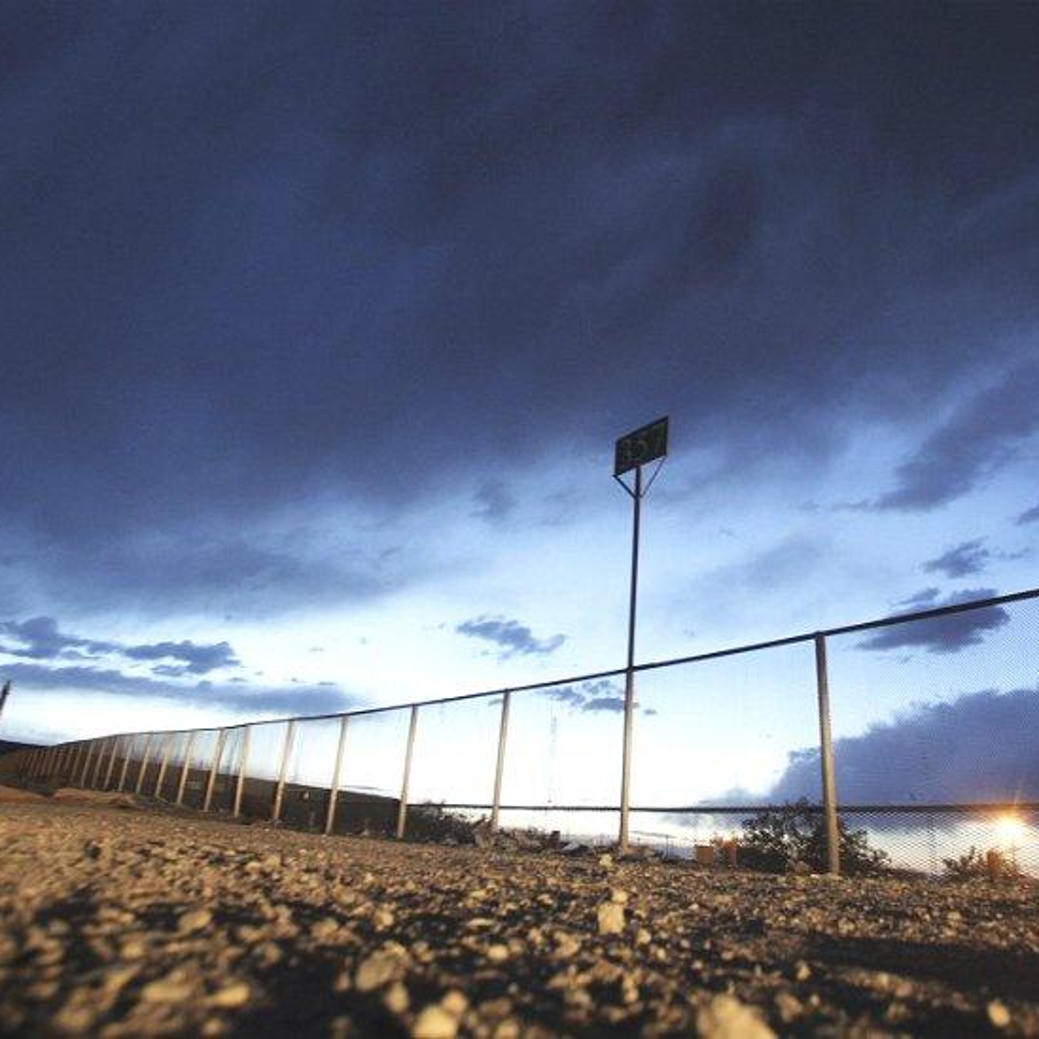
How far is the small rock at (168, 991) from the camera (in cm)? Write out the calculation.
Edges: (140, 1001), (197, 980)
Real size ~ 15.9 cm
Size in pixels = sqrt((197 - 140)**2 + (1001 - 980)**2) = 61 px
Focal length ~ 740 px
Distance from the camera = focal length * real size / size in pixels = 740 * 15.9 / 61 = 192.9 cm
